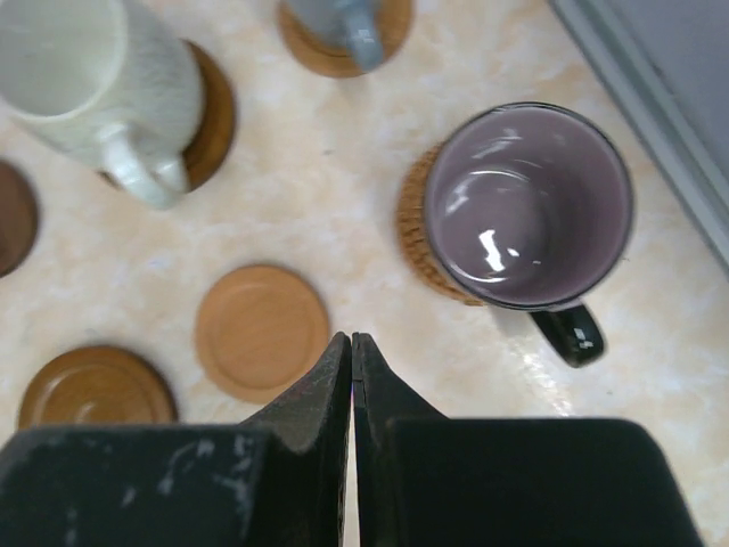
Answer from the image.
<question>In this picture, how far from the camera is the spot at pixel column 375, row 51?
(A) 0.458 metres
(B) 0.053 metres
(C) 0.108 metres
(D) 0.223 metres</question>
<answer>(D) 0.223 metres</answer>
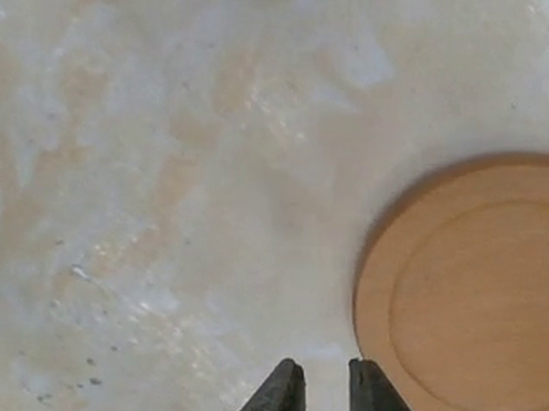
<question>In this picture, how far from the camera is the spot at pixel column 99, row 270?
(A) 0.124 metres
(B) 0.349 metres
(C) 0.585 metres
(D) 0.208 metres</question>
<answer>(D) 0.208 metres</answer>
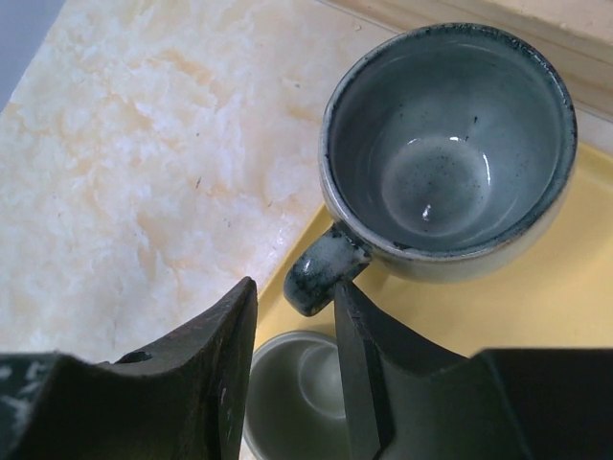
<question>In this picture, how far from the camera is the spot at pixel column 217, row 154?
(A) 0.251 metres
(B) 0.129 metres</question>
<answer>(A) 0.251 metres</answer>
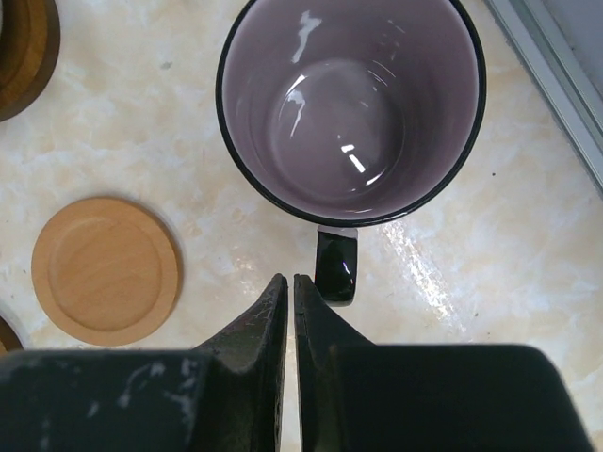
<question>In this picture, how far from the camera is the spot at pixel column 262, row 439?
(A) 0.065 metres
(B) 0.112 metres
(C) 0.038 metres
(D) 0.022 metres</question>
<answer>(A) 0.065 metres</answer>
